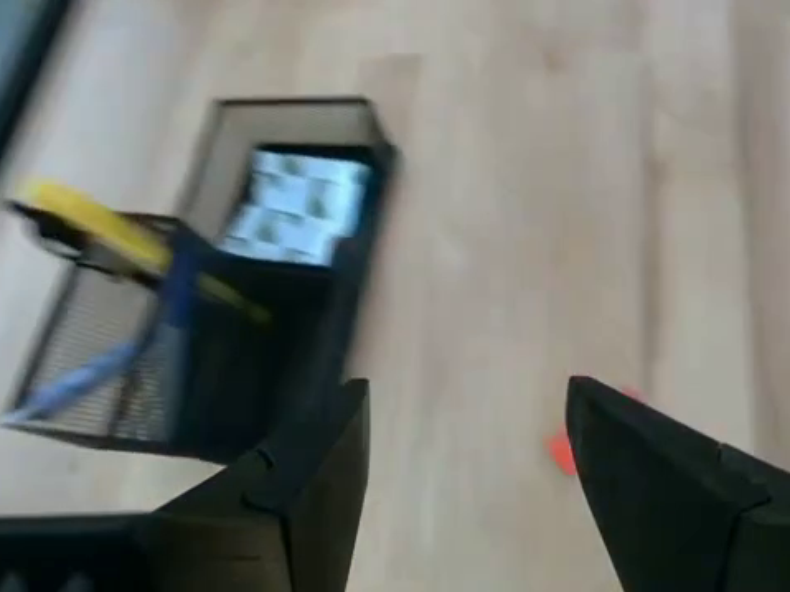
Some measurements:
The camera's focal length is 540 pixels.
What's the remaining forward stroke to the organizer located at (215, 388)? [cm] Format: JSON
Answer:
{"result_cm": 15.5}
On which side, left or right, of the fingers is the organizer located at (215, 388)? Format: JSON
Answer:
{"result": "left"}
